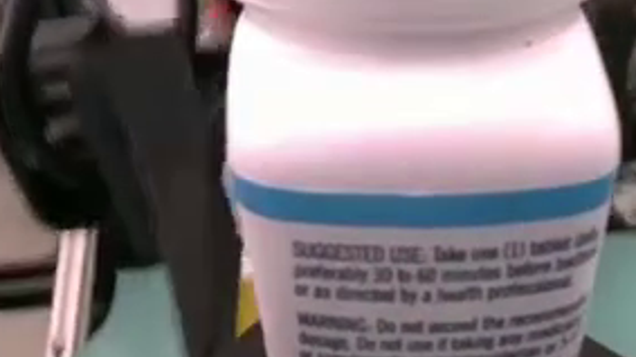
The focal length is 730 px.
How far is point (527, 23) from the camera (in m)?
0.062
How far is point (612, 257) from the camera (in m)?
0.503
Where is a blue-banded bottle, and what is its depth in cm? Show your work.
Position in the image: (419, 187)
Endpoints: (228, 176), (612, 176)
Apparent size = 612 − 228 = 384 px
True size ≈ 3.5 cm
Distance = focal length × true size / apparent size = 730 × 3.5 / 384 = 6.7 cm
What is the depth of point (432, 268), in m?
0.067
